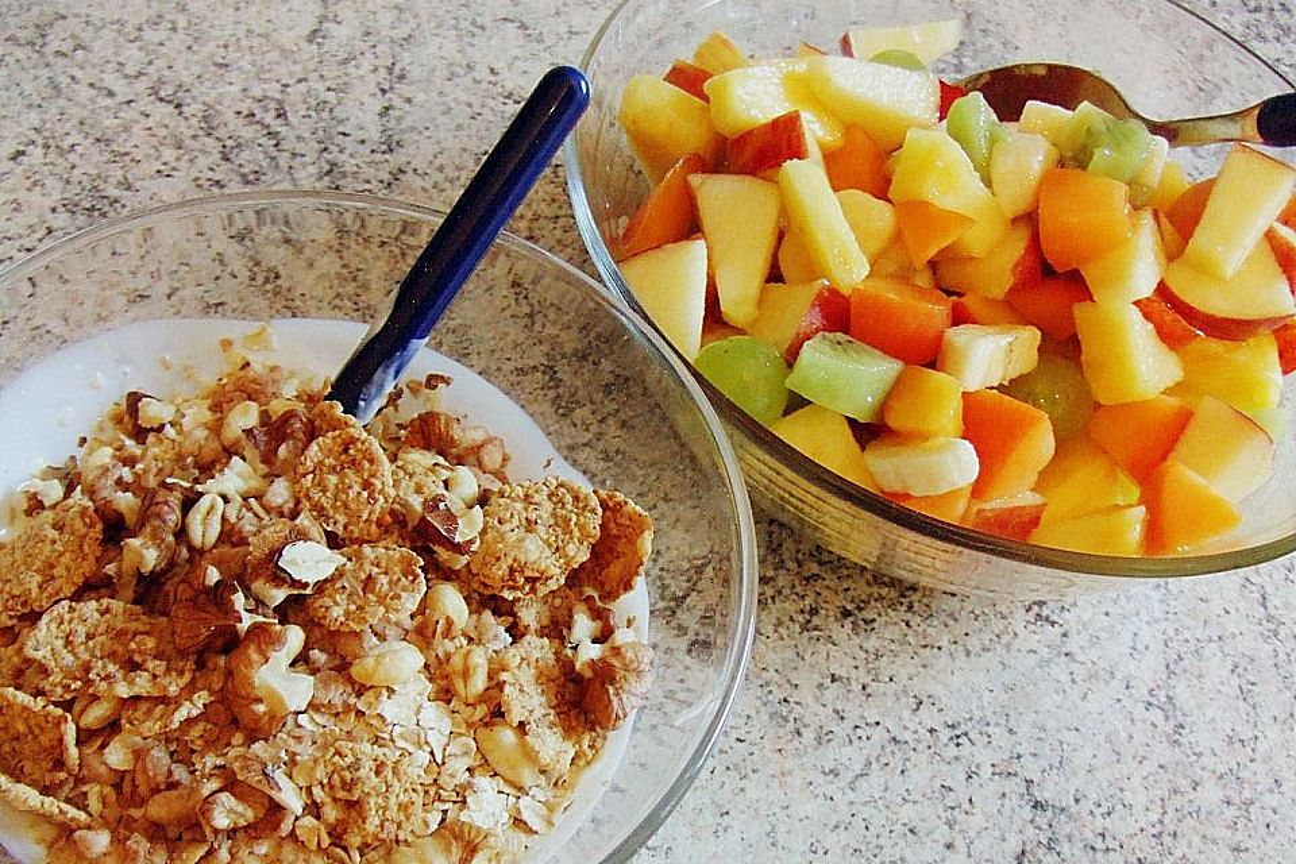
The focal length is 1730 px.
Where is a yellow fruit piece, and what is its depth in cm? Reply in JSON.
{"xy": [821, 223], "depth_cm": 42.6}
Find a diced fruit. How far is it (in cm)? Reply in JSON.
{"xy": [737, 236], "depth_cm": 43.4}
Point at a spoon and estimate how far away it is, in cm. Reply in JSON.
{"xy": [461, 242], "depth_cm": 38.4}
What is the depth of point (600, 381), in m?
0.423
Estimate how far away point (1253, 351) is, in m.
0.431
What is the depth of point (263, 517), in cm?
37.8
